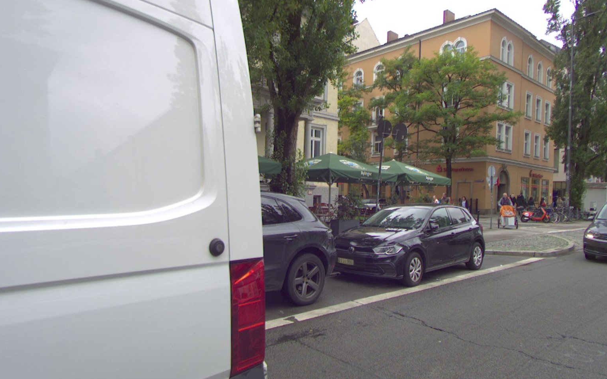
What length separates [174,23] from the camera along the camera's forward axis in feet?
3.85

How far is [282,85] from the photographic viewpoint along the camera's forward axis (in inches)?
56.8

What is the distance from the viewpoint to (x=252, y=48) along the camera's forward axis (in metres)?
1.34

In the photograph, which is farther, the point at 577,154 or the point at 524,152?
the point at 524,152

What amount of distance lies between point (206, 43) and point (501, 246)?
499 inches

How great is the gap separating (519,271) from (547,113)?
4209cm

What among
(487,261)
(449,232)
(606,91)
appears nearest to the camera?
(449,232)

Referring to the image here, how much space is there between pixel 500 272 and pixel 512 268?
719mm

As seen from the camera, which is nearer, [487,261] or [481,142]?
[487,261]

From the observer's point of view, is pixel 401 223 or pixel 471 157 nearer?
pixel 401 223

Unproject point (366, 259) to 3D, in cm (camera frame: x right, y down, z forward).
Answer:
(109, 118, 683)

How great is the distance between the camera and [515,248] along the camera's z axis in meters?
11.3

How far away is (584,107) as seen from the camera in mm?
29287

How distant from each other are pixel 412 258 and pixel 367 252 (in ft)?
2.50

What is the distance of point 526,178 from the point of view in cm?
3978

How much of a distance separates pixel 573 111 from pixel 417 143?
37.2 ft

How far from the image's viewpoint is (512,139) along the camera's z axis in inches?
1470

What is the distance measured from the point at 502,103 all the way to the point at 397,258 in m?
34.2

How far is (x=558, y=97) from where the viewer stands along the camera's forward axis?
30848 millimetres

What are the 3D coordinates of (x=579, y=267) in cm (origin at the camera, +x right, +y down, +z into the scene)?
(626, 172, 902)

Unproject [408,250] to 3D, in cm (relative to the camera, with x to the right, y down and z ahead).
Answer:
(180, 102, 679)

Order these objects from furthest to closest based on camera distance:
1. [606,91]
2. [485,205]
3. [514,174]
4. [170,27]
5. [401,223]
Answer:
[514,174], [485,205], [606,91], [401,223], [170,27]

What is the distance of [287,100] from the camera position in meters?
1.47
